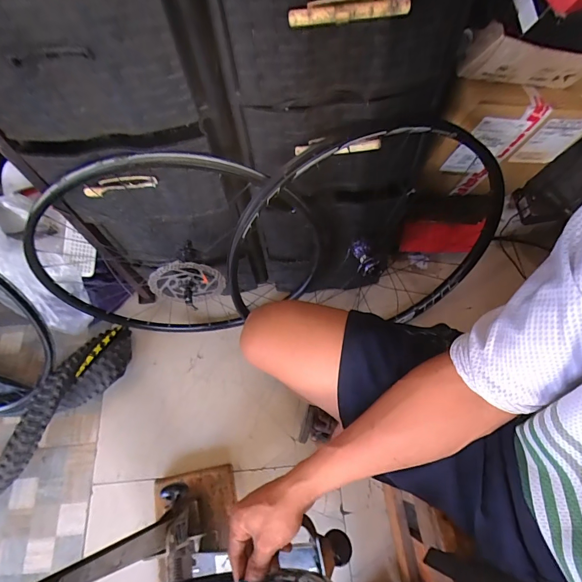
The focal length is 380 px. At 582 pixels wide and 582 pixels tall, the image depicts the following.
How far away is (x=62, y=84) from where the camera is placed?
1.605 ft

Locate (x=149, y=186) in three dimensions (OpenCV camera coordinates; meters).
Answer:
(-0.235, -0.174, 0.630)

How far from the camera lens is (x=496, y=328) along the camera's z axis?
317 millimetres

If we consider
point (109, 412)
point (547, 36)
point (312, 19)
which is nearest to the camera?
point (312, 19)

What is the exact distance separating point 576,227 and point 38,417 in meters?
1.031

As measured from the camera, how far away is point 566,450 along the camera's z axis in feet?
0.988

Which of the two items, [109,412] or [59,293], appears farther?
[109,412]

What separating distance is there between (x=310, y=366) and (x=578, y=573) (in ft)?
0.967

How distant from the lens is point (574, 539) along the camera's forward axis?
0.295 metres

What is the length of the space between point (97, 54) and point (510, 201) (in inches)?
38.02

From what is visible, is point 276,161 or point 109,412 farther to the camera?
point 109,412

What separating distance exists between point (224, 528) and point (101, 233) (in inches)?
27.91

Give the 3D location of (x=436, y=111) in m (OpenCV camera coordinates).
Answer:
(0.239, -0.296, 0.623)

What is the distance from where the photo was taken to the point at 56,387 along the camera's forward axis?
0.884 m

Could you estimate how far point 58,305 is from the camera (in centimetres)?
89.5

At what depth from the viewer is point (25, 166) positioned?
632mm

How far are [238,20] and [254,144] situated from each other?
0.631ft

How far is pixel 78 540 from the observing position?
0.870 metres

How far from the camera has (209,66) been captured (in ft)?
1.732

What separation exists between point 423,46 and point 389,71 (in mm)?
51

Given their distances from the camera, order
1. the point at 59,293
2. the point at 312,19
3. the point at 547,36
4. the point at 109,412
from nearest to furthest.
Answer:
1. the point at 312,19
2. the point at 547,36
3. the point at 59,293
4. the point at 109,412

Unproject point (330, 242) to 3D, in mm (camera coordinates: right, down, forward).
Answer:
(87, -108, 835)

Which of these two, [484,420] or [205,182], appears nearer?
[484,420]
